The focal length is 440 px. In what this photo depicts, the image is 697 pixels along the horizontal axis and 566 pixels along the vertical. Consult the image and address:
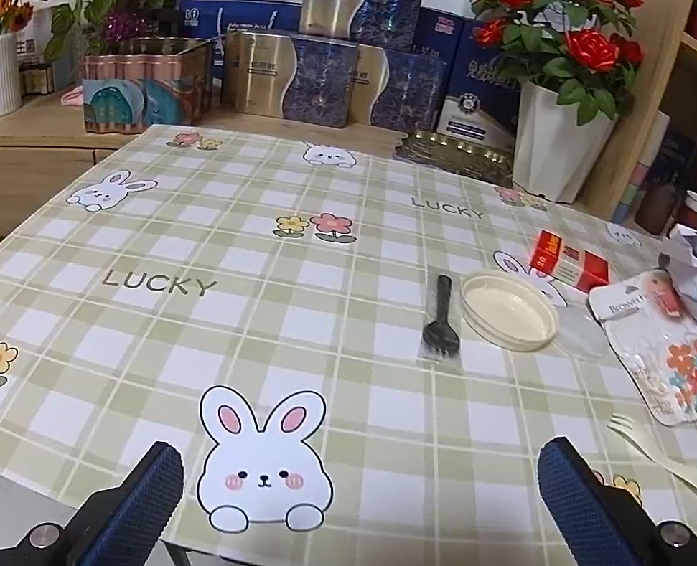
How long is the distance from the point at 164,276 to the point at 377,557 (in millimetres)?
258

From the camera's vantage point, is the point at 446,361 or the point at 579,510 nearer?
the point at 579,510

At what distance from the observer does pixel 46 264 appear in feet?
1.038

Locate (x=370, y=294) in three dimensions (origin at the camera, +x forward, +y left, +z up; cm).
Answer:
(35.6, -1.7, -0.9)

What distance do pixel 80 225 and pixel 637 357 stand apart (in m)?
0.541

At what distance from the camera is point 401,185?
54.9 centimetres

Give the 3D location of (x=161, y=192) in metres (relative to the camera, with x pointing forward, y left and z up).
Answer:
(0.441, 0.201, 0.100)

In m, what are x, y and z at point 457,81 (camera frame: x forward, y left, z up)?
(0.820, -0.219, 0.416)

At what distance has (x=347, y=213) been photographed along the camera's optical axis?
1.519 ft

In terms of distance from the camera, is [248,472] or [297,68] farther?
[297,68]

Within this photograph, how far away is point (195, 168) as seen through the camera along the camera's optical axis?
1.639ft

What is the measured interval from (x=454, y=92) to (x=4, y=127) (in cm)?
96.2

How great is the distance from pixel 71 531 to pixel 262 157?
0.536 m

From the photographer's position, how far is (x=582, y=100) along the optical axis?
0.516 m

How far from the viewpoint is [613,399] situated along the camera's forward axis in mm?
304

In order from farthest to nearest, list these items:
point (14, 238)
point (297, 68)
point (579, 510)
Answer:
point (297, 68)
point (14, 238)
point (579, 510)

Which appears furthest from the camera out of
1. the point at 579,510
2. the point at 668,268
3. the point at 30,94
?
the point at 30,94

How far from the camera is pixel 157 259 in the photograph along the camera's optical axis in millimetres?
347

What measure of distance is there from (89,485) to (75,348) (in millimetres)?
106

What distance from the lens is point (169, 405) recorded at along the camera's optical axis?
0.238m

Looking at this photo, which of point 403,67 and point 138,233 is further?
point 403,67

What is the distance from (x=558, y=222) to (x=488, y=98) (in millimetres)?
401

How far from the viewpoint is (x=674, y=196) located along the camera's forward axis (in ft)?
2.300
